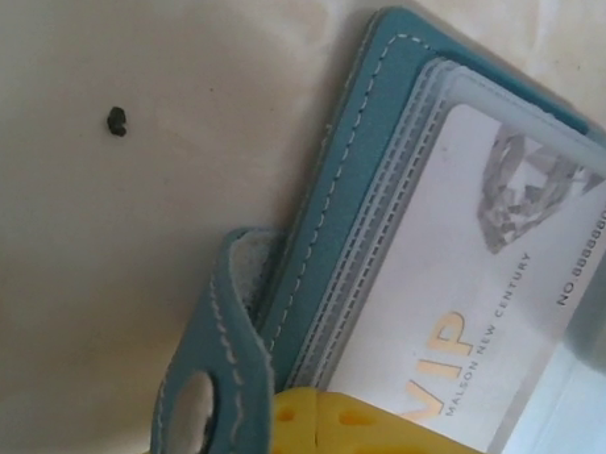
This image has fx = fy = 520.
i need the depth for the surface at x=19, y=75 Answer: 68 mm.
i need the depth for the surface at x=52, y=250 Answer: 76 mm.
i need the depth for the surface at x=0, y=219 Answer: 72 mm.
i need the depth for the surface at x=131, y=303 Answer: 83 mm.
i need the depth for the surface at x=214, y=265 Answer: 86 mm.
